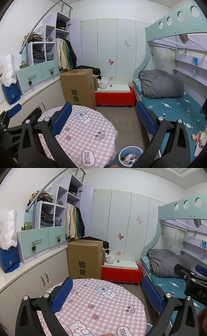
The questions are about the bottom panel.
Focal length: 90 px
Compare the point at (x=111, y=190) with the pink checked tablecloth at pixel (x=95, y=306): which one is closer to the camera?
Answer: the pink checked tablecloth at pixel (x=95, y=306)
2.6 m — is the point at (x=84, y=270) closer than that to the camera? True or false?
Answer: true
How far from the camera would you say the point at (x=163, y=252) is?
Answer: 1.38 m
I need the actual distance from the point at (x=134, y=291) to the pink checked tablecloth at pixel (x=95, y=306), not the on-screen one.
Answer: 1.27 m
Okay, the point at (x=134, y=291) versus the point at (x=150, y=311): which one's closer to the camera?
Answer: the point at (x=150, y=311)
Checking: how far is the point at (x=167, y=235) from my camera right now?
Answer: 1.44 m
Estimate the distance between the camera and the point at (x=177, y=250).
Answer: 1.47 m
